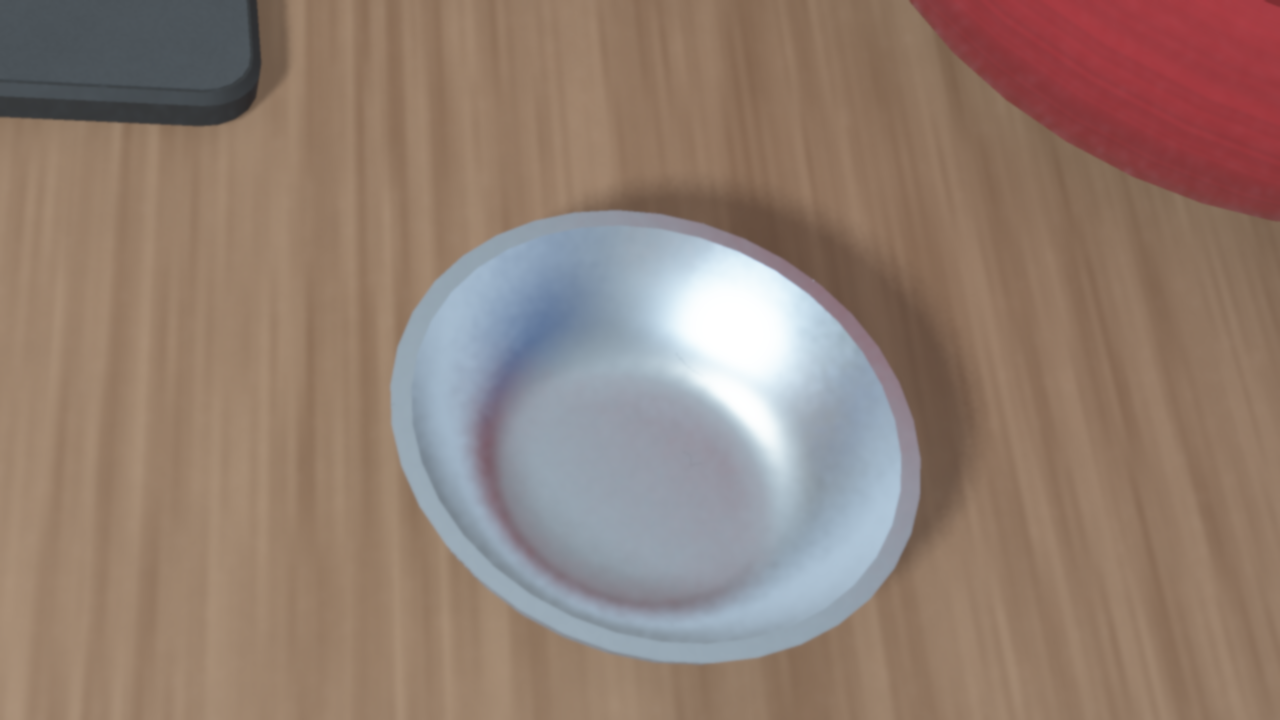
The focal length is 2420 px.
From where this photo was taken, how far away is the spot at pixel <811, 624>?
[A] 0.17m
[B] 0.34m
[B] 0.34m
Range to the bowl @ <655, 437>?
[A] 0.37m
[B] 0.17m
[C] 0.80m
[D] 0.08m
[A] 0.37m
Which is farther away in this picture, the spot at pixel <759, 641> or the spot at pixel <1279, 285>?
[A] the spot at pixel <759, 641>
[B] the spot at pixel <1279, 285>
[B] the spot at pixel <1279, 285>
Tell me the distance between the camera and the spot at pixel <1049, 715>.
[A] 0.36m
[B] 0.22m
[A] 0.36m
